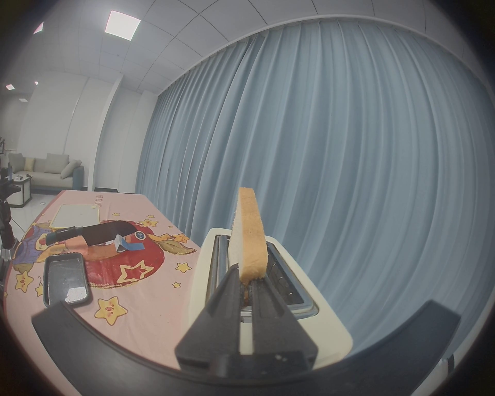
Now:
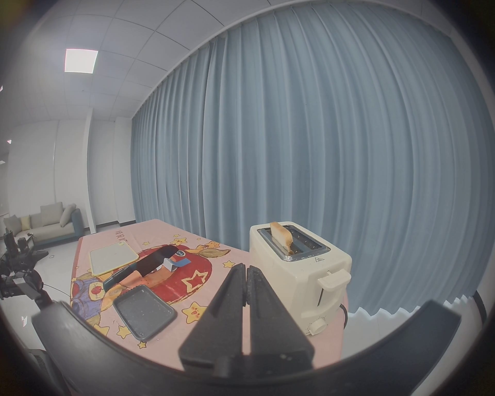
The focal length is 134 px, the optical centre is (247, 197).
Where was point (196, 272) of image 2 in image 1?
[141, 263]
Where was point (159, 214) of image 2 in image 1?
[156, 194]
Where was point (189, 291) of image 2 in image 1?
[118, 282]
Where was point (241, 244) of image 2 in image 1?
hidden
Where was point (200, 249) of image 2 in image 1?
[164, 239]
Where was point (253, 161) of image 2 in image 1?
[260, 161]
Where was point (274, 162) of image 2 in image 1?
[281, 167]
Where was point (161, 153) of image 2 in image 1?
[173, 134]
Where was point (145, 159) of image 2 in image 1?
[158, 137]
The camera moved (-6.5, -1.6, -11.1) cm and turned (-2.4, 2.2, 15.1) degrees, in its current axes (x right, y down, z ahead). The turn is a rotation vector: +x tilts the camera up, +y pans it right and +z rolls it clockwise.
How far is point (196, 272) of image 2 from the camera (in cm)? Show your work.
In image 1: (141, 263)
Lens distortion: too large to triangulate
Estimated depth: about 36.7 cm
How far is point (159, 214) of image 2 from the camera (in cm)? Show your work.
In image 1: (156, 194)
Lens distortion: too large to triangulate
Estimated depth: about 190.5 cm
